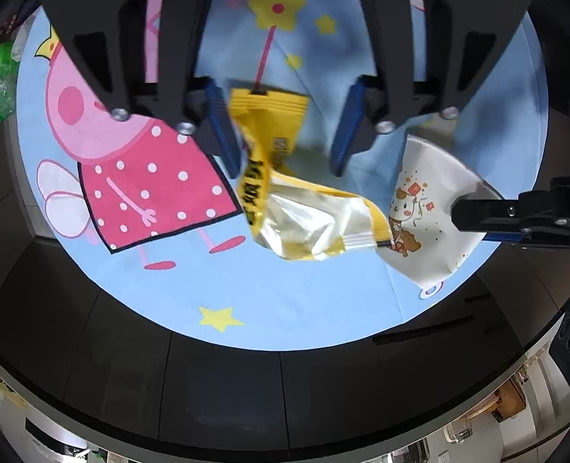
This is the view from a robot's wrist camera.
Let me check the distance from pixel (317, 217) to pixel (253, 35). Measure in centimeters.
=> They're about 10.7 cm apart.
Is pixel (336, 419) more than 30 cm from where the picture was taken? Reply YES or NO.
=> YES
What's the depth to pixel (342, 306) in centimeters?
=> Around 24.0 cm.
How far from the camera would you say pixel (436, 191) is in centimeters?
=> It's about 11.6 cm away.
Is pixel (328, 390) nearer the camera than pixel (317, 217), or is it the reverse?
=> Pixel (317, 217) is closer.
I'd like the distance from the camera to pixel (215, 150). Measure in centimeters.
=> 9.1 cm, roughly.
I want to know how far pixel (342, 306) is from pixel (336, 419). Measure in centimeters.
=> They're about 51.5 cm apart.
